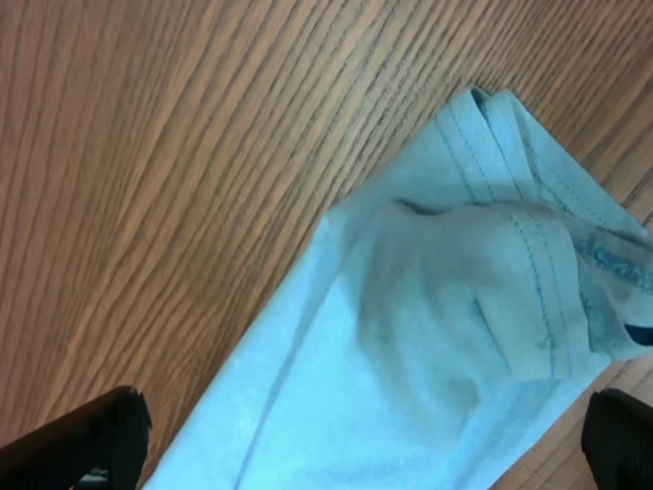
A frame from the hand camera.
Operator: Give me the range from the camera to the spot at (172, 451).
Robot: 27.7 cm
Operator: Has the spot at (68, 130) got more than 45 cm of space between it and the camera? (Y/N)
Robot: N
Operator: Which one is more in the foreground, the spot at (481, 288) or the spot at (45, 190)?
Robot: the spot at (481, 288)
Operator: From this vantage point, how far off is the spot at (254, 59)?
Robot: 20.6 cm
Operator: If you measured straight from the spot at (172, 451) to the spot at (481, 288) with a ruler, what would you get?
Robot: 21.3 cm
